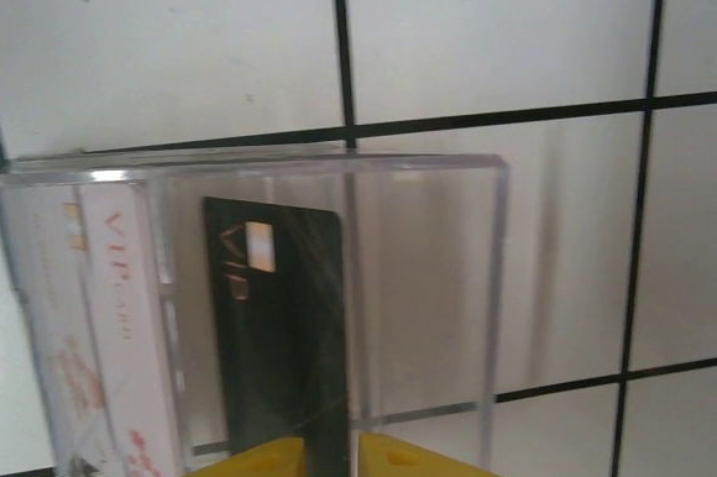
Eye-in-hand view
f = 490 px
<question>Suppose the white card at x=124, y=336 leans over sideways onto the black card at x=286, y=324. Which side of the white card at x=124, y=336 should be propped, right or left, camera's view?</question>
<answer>Right</answer>
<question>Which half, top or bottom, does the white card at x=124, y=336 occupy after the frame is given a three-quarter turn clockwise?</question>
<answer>Bottom</answer>
